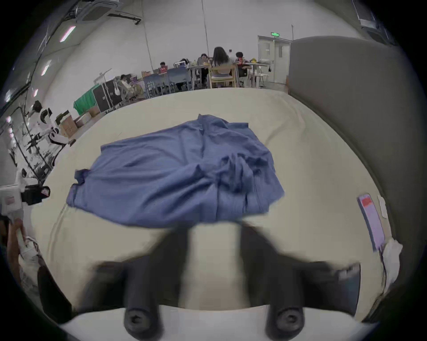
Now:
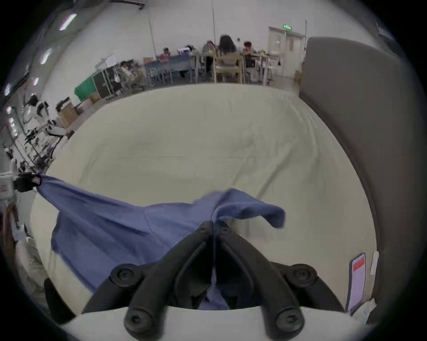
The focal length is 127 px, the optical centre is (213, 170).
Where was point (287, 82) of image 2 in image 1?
[278, 87]
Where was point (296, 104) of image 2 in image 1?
[286, 98]
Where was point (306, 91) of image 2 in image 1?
[293, 87]
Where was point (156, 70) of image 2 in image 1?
[154, 83]
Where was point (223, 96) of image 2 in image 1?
[223, 96]
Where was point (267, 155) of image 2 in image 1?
[264, 127]
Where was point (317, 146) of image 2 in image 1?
[304, 122]
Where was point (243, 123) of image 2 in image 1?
[243, 111]
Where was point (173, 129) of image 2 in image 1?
[186, 118]
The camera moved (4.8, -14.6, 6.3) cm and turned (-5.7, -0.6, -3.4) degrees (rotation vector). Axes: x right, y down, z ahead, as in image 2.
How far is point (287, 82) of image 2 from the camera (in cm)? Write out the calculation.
Match in image 1: (278, 87)
Lens distortion: too large to triangulate
Depth by eye ≈ 306.9 cm
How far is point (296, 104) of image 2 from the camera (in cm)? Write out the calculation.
Match in image 1: (286, 98)
Lens distortion: too large to triangulate
Depth by eye ≈ 57.6 cm
